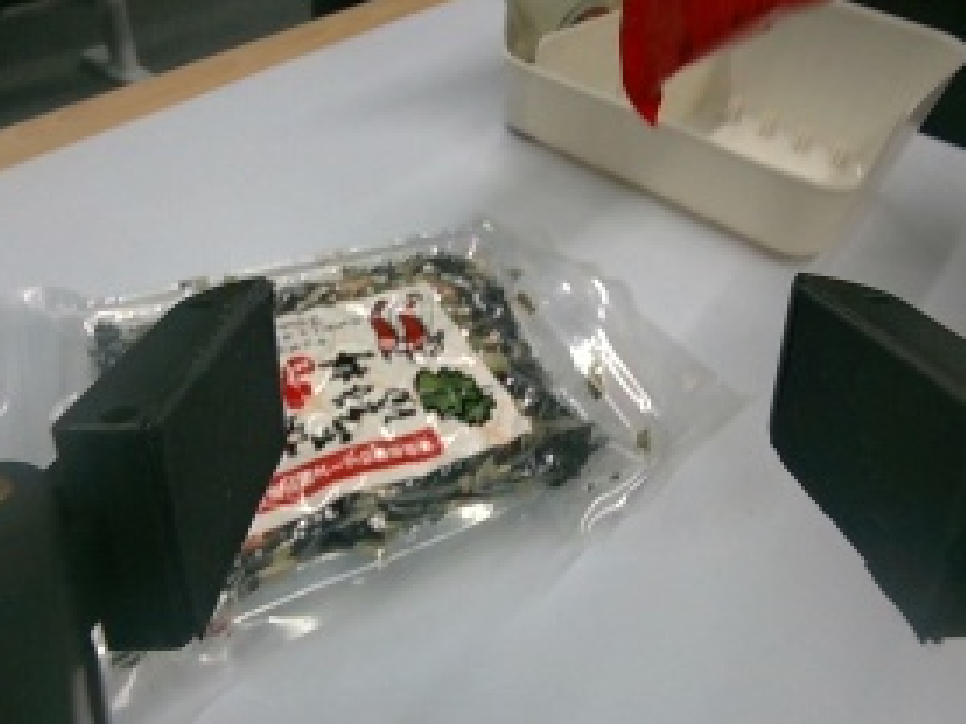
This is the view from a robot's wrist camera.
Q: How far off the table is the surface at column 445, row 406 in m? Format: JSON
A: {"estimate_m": 0.017}
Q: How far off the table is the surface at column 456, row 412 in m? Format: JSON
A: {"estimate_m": 0.018}
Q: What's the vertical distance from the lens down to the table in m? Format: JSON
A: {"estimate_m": 0.238}
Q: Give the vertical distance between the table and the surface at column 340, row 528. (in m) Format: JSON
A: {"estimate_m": 0.016}
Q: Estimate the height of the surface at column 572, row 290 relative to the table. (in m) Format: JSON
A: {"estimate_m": 0.017}
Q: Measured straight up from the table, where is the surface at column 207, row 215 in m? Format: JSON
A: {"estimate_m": 0.000}
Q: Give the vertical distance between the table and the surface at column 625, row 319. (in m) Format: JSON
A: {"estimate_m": 0.018}
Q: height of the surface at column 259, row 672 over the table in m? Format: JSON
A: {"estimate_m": 0.000}
